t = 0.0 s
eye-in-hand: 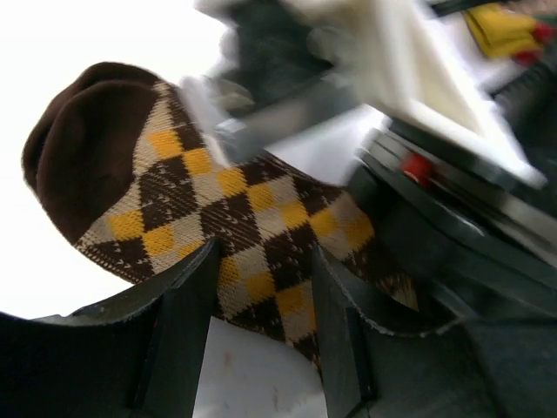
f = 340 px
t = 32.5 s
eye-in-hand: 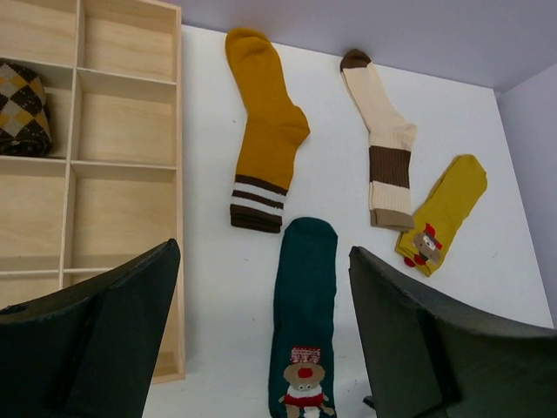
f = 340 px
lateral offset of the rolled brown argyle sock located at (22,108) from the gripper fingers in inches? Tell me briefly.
It comes to 9.5 inches left.
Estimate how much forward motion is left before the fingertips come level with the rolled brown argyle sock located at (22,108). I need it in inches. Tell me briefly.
Close to 7.7 inches.
